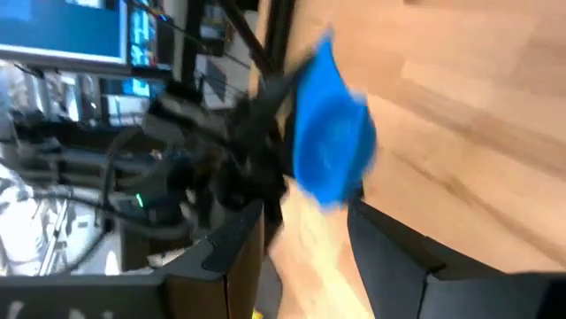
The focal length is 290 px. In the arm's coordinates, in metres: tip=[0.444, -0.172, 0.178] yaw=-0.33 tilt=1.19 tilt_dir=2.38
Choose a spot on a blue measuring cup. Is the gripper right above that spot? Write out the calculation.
Blue measuring cup: pixel (334, 128)
Going straight down, the gripper lands at: (559, 197)
Error right in the image ≈ -0.019 m
Error up in the image ≈ 0.038 m
Image right, in the arm's axes = (cos(yaw), sin(yaw)) = (cos(-0.33), sin(-0.33)) = (0.946, -0.324)
Image up, in the arm's axes = (-sin(yaw), cos(yaw)) = (0.324, 0.946)
Move = error right · image right + error up · image up = -0.019 · (0.946, -0.324) + 0.038 · (0.324, 0.946) = (-0.006, 0.042) m
Goal = tip + move = (0.444, -0.172) + (-0.006, 0.042) = (0.438, -0.130) m
Distance to move = √((-0.006)² + 0.042²) = 0.042 m
Lined up (within 0.02 m)? 0.042 ≥ 0.02, so no
